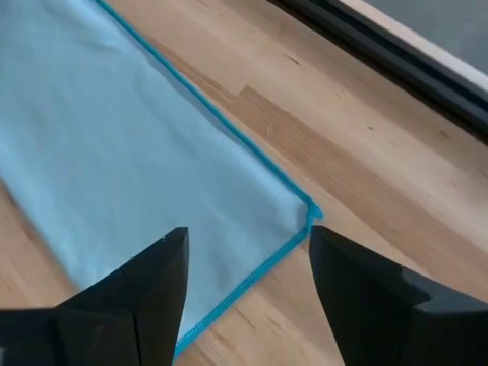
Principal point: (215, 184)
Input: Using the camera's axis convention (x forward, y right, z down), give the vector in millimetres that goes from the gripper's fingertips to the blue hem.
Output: (136, 60, 3)
